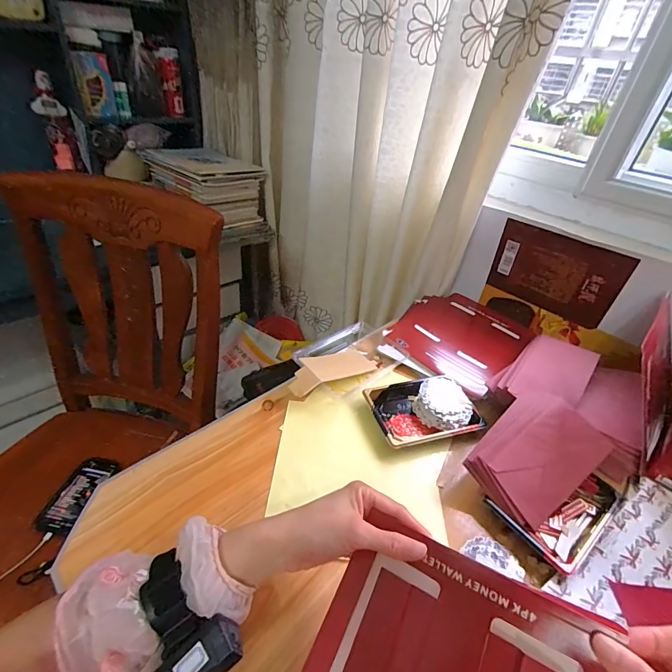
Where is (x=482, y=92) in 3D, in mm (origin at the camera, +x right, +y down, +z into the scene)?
(243, -405, 616)

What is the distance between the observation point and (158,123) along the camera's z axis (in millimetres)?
1088

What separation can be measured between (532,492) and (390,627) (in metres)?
0.27

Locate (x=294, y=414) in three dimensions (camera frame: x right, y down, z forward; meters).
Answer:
(-0.063, 0.119, 0.563)

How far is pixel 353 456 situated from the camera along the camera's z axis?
0.51m

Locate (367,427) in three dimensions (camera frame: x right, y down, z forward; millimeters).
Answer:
(48, 138, 560)

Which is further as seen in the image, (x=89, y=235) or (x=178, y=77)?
(x=178, y=77)

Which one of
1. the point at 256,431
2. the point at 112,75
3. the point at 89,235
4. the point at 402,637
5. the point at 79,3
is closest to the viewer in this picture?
the point at 402,637

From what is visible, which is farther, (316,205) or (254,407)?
(316,205)

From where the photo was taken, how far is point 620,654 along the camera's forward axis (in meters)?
0.23

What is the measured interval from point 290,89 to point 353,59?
10.20 inches

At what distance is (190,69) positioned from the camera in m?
1.11

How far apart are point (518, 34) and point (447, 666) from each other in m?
0.77

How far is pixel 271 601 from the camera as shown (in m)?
0.37

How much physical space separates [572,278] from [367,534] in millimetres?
650

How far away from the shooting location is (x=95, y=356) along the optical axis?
860mm

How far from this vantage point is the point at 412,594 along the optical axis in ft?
1.00

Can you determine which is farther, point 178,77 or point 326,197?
point 178,77

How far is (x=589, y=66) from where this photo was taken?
3.396ft

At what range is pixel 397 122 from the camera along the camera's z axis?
2.546ft

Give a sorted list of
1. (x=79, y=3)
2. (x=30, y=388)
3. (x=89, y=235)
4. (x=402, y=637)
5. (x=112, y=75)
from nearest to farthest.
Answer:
(x=402, y=637) → (x=89, y=235) → (x=79, y=3) → (x=112, y=75) → (x=30, y=388)

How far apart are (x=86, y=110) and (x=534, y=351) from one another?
47.42 inches

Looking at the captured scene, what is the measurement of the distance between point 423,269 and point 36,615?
2.581ft
